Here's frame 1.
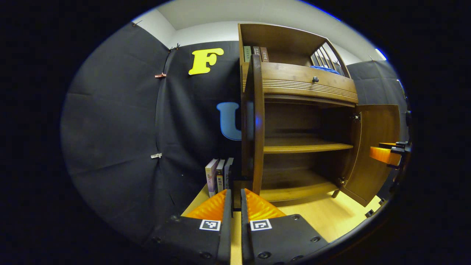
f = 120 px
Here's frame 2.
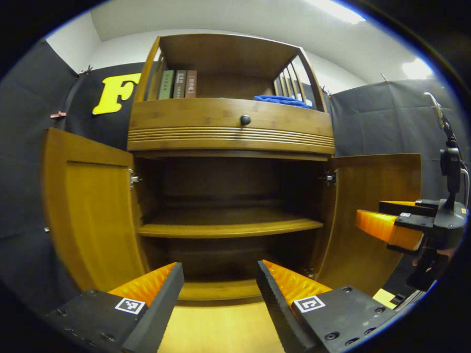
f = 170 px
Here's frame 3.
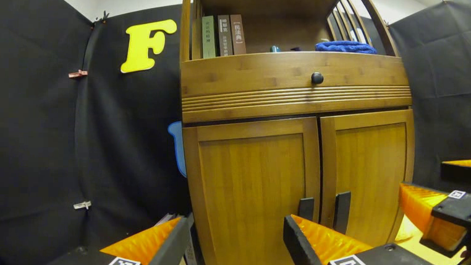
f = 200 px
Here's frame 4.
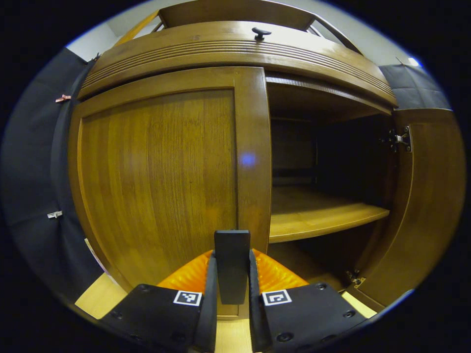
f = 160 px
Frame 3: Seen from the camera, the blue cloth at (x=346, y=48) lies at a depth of 44.9 cm.
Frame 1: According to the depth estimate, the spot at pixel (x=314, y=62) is 61.8 cm from the camera.
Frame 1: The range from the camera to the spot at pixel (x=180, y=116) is 84.1 cm.
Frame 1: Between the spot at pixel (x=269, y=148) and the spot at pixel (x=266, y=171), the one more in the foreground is the spot at pixel (x=269, y=148).
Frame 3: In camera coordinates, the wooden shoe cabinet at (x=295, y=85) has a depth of 38.1 cm.
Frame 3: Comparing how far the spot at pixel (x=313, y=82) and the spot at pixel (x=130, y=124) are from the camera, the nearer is the spot at pixel (x=313, y=82).
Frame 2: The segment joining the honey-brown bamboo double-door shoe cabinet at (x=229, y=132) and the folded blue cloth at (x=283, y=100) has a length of 26.8 cm.
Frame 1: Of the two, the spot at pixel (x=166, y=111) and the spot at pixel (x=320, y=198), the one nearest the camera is the spot at pixel (x=320, y=198).
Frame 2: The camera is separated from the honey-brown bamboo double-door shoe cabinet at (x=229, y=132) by 38.9 cm.
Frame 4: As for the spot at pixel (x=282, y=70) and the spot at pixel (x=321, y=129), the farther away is the spot at pixel (x=321, y=129).
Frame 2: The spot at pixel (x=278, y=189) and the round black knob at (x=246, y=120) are 50.5 cm apart.
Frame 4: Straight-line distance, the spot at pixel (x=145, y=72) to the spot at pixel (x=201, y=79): 7.5 cm.
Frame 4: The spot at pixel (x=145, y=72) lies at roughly 12.4 cm from the camera.
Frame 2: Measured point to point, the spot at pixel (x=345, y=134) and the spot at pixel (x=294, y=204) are 96.5 cm apart.
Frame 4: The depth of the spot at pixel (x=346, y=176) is 34.4 cm.
